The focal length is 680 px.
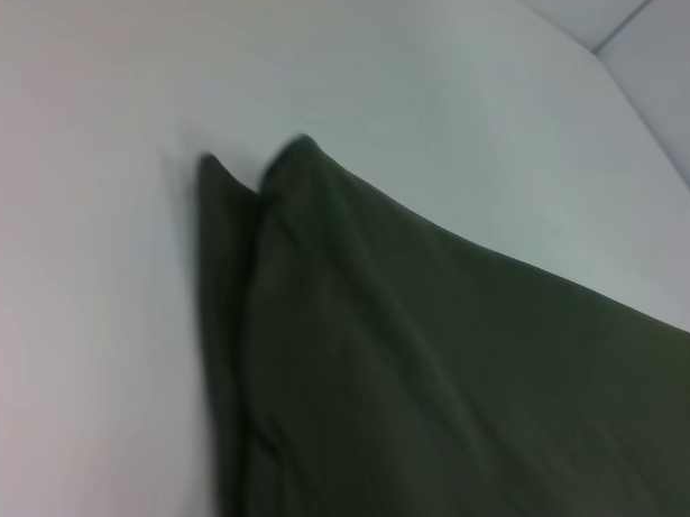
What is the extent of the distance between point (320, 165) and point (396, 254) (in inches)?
2.76

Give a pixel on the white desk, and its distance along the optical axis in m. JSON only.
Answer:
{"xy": [97, 271], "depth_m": 0.266}

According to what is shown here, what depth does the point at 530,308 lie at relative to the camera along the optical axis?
482mm

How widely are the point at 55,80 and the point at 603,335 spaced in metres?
0.421

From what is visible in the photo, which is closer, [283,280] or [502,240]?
[283,280]

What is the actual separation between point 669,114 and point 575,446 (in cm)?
85.9

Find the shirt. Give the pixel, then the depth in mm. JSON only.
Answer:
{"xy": [434, 370], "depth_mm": 362}

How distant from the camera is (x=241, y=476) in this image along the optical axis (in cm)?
25.1

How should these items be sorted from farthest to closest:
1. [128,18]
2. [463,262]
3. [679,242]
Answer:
[679,242] → [463,262] → [128,18]

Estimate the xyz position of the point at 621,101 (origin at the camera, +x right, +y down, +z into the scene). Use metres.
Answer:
(0.452, -0.258, 1.138)

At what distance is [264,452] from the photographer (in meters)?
0.261

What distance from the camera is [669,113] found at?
3.618 feet

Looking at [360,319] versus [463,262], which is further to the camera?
[463,262]

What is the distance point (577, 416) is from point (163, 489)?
291 millimetres

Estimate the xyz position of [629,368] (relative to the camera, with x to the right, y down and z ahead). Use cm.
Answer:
(21.7, 8.4, 52.8)

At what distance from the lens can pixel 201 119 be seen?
1.223ft

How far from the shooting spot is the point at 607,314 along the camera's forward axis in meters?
0.565

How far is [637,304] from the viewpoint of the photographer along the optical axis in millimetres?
623

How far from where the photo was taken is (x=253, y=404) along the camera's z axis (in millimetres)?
271
